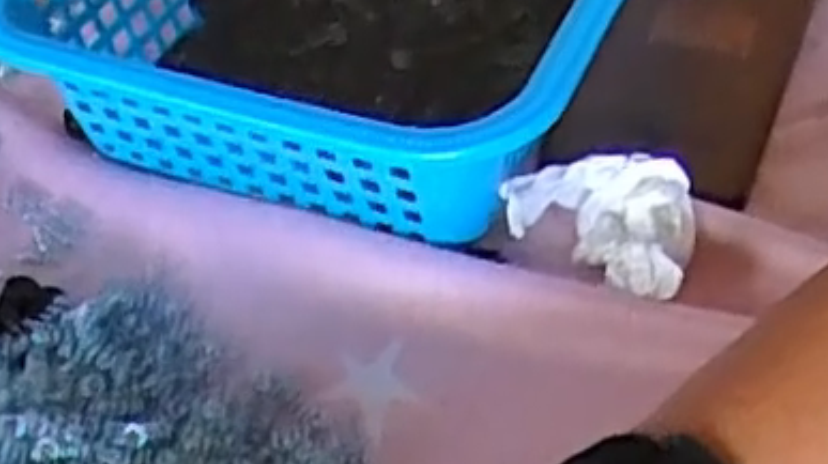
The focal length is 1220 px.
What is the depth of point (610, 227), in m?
0.406
